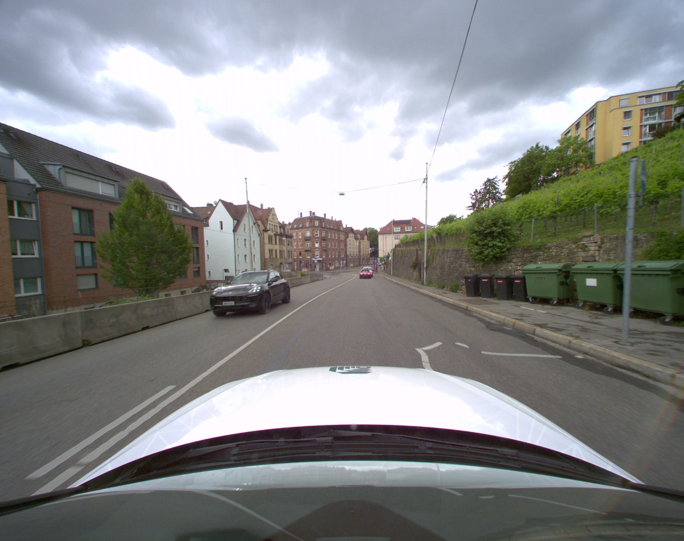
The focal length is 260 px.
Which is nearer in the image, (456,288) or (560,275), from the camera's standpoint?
(560,275)

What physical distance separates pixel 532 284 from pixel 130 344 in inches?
487

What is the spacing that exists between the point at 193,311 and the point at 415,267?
2102cm

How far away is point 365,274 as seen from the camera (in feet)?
131

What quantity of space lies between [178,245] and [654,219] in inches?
834

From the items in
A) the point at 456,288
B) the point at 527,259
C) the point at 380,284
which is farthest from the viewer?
the point at 380,284

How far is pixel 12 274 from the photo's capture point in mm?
17354

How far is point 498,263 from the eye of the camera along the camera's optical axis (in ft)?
39.0

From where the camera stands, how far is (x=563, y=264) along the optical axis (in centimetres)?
856

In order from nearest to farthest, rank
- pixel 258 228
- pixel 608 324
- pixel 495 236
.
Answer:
pixel 608 324
pixel 495 236
pixel 258 228

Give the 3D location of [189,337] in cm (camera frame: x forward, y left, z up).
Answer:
(630, 387, -165)

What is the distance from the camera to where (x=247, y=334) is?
6327 mm

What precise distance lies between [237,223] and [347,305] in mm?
40607

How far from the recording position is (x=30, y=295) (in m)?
18.9

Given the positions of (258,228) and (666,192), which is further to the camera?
(258,228)

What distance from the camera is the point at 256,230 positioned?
5293 centimetres

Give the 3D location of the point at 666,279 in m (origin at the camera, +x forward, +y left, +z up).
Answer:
(5.74, -7.18, -0.24)

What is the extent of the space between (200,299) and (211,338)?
17.3ft

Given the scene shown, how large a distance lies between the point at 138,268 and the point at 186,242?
2.88m

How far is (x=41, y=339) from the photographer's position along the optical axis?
518 cm

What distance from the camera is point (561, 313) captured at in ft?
25.1

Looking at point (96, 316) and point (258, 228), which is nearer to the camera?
point (96, 316)

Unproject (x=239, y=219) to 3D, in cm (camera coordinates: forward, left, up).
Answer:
(4585, 1922, 870)
